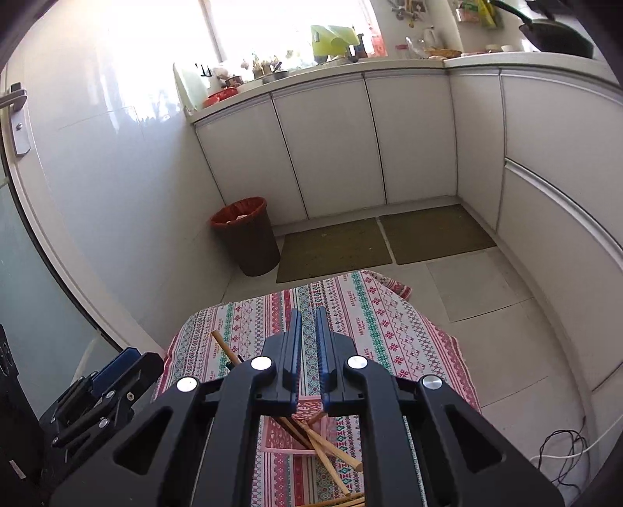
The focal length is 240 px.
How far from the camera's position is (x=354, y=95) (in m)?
0.83

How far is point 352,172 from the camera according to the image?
105.3cm

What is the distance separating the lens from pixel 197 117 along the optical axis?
2.911ft

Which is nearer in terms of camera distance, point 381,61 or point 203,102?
point 381,61

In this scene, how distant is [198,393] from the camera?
0.06 m

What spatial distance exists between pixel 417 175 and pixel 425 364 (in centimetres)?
95.9

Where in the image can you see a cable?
(564,452)

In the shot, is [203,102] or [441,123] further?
[203,102]

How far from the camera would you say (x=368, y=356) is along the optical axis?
1.258 feet

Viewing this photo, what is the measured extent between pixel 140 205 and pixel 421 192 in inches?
47.77

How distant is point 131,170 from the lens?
56.8 centimetres

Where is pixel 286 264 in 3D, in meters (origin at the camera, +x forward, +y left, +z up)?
(1.112, 0.098, -0.031)

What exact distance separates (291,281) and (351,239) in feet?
1.17

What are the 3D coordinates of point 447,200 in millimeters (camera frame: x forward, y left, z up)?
(1094, -742, 305)

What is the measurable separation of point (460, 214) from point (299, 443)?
3.957ft

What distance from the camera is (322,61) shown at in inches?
45.29

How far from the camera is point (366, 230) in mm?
1158
